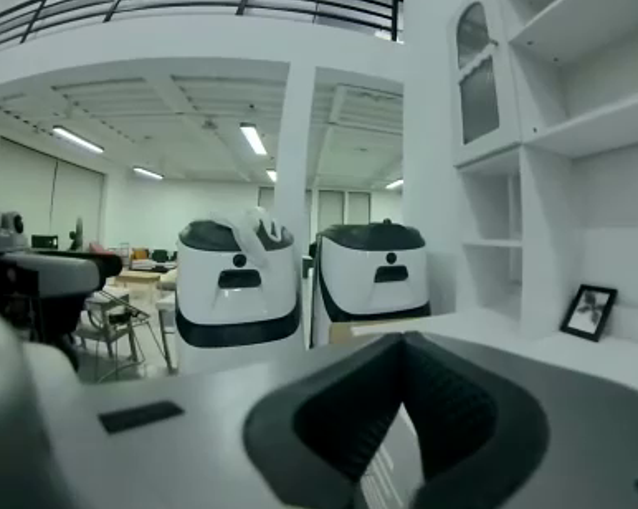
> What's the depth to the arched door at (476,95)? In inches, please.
About 21.5 in
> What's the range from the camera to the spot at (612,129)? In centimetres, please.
About 23.1 cm
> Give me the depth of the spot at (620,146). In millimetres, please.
About 273 mm
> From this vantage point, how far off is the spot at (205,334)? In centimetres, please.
About 103.3 cm
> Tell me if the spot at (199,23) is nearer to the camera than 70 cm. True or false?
False
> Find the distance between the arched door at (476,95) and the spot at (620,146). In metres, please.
About 0.446 m
